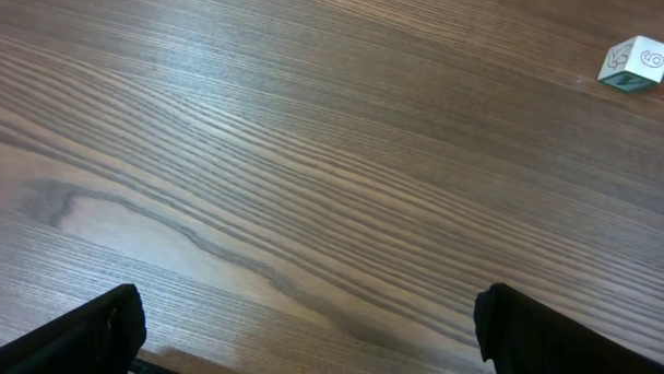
Query: How much do the fingers need to go left or right to get in line with the pale wooden cube at x=633, y=63? Reply in plain English.
Result: 252 mm to the right.
Query: Does the robot need to move its hand up or down, as its camera sees things, to point at the pale wooden cube at x=633, y=63? Reply in plain English.
Result: Needs to go up.
Query: How far must the end effector move forward until its tips are level with the pale wooden cube at x=633, y=63? Reply in plain English.
Result: Roughly 219 mm ahead of the tips.
